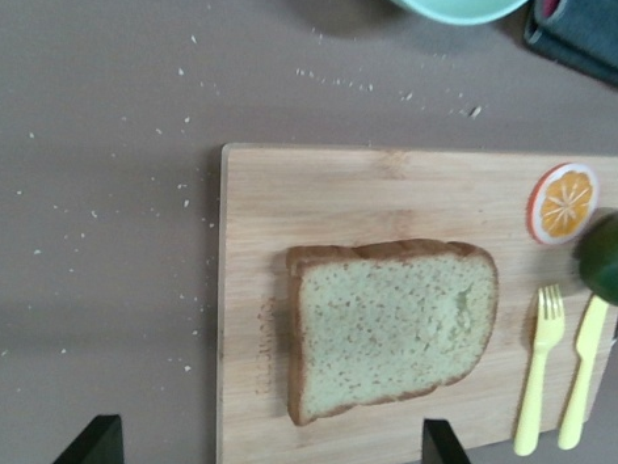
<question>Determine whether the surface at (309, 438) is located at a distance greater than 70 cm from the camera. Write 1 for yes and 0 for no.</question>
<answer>0</answer>
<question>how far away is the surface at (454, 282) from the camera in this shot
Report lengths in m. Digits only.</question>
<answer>0.318</answer>
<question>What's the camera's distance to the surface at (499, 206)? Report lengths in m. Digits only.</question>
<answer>0.333</answer>
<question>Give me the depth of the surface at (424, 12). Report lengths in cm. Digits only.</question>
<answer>23.1</answer>
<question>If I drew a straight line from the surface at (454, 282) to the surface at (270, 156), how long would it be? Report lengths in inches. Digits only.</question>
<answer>5.5</answer>
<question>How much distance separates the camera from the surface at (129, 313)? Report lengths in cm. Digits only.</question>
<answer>28.9</answer>
